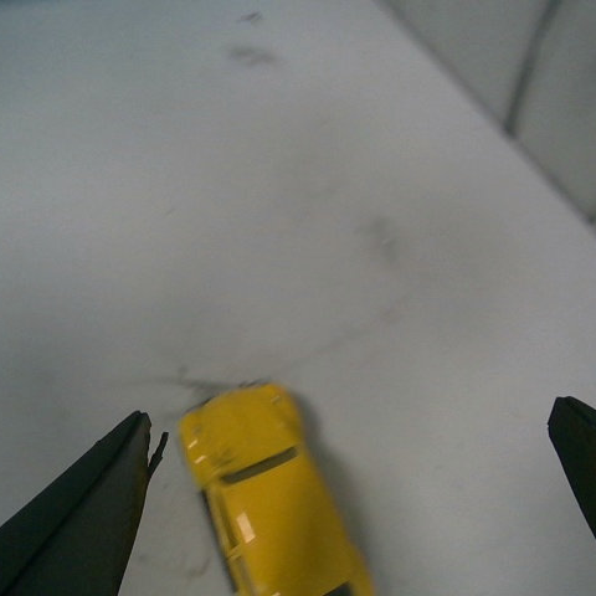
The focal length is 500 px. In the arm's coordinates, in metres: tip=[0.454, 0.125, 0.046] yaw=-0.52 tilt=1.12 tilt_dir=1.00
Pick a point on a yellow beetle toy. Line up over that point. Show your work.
Yellow beetle toy: pixel (265, 497)
Going straight down, the gripper lands at: (286, 501)
Gap right in the picture ≈ -0.007 m
Gap up in the picture ≈ 0.000 m
Picture right, in the arm's axes = (cos(yaw), sin(yaw)) = (cos(-0.52), sin(-0.52)) = (0.868, -0.497)
Picture up, in the arm's axes = (-sin(yaw), cos(yaw)) = (0.497, 0.868)
Move = gap right × picture right + gap up × picture up = -0.007 × (0.868, -0.497) + 0.000 × (0.497, 0.868) = (-0.006, 0.003) m
Goal = tip + move = (0.454, 0.125) + (-0.006, 0.003) = (0.448, 0.128) m
Length of the move = √((-0.006)² + 0.003²) = 0.007 m
Lined up before the move (within 0.02 m)? 0.007 < 0.02, so yes
